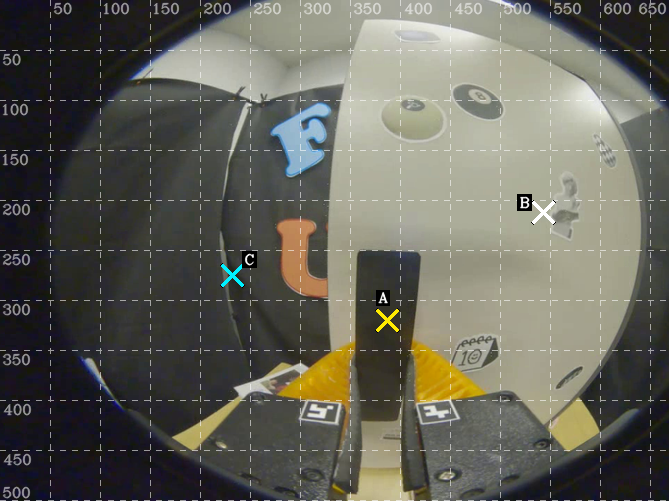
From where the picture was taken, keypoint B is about 12.0 cm away.
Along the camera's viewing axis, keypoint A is 11.4 cm out.
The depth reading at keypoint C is 103.1 cm.
